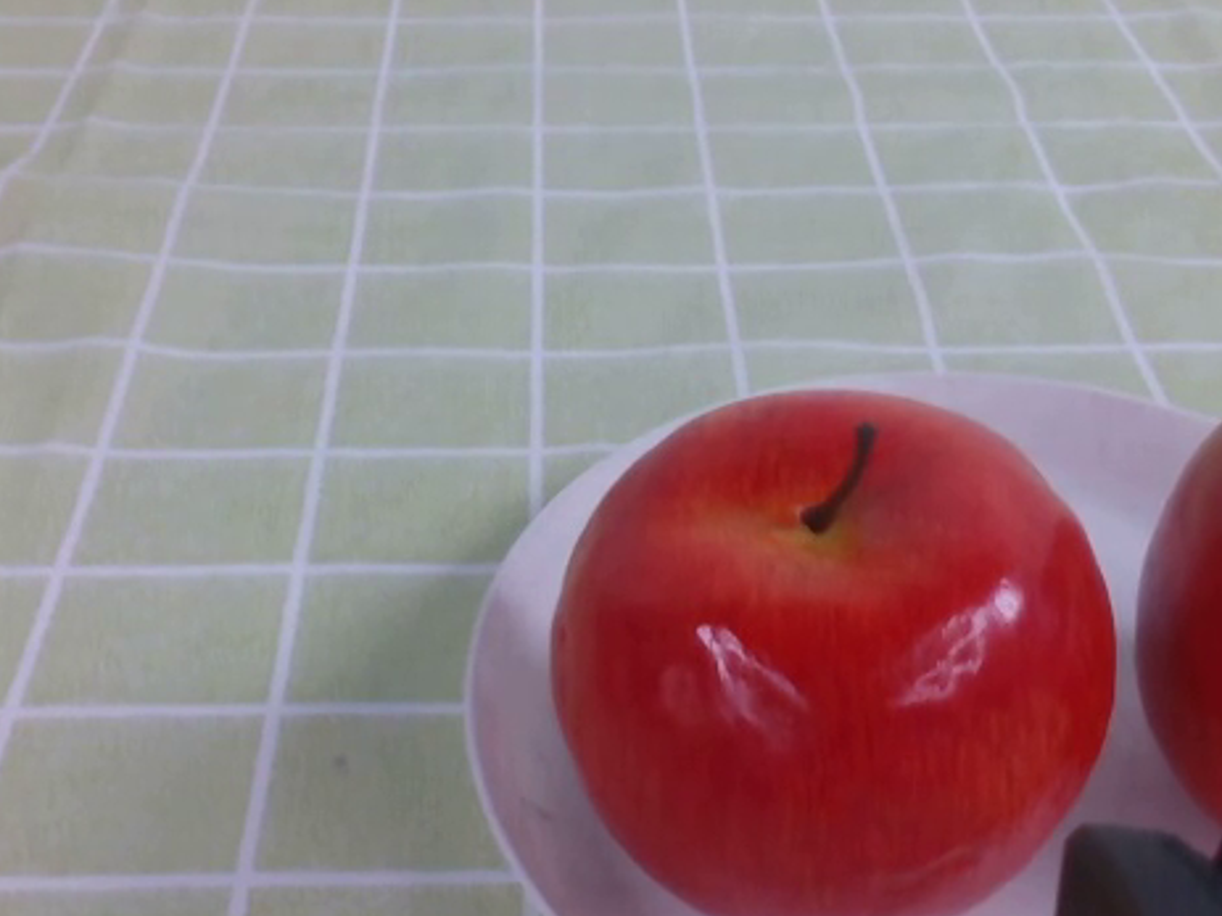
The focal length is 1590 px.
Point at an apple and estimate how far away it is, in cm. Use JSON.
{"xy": [832, 640], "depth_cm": 20.7}
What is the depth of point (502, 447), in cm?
35.7
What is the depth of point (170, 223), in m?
0.432
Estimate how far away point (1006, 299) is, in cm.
40.2
